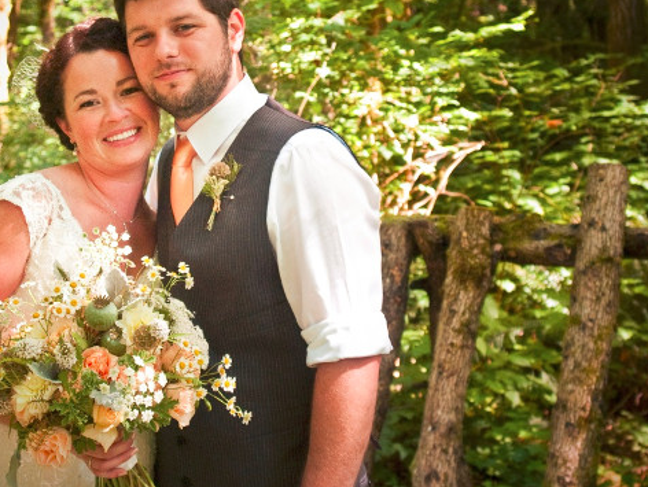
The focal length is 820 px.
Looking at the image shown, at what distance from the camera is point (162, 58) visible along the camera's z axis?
82.7 inches

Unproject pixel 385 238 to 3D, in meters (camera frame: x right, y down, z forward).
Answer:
(0.28, -0.03, 3.79)

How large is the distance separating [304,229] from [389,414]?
9.58ft

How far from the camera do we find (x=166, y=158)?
2.48 meters

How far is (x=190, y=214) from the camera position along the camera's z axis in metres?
2.10

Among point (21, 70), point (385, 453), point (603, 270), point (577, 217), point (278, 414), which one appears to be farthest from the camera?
point (577, 217)

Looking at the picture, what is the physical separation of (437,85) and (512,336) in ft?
6.03

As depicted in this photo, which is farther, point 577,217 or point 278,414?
point 577,217

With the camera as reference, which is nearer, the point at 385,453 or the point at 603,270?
the point at 603,270

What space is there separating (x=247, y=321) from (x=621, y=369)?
4.23m

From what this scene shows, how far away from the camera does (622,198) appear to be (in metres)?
3.50

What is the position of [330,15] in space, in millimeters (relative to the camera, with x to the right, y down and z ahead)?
(47, -1708, 6051)

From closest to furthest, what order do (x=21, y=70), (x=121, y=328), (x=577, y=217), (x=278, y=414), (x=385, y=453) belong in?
(x=121, y=328) < (x=278, y=414) < (x=21, y=70) < (x=385, y=453) < (x=577, y=217)

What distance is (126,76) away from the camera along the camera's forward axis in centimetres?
227

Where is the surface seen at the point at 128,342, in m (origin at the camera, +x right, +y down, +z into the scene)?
(-0.42, 0.21, 1.76)

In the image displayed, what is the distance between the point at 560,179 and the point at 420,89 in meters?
1.27

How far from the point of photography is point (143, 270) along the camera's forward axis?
87.2 inches

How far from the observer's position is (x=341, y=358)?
1905 millimetres

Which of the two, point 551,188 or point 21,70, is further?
point 551,188

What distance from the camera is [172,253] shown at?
212 centimetres

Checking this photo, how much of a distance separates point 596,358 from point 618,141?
3271 millimetres

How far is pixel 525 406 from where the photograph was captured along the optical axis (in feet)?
16.9

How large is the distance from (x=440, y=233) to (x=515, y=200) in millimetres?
2026
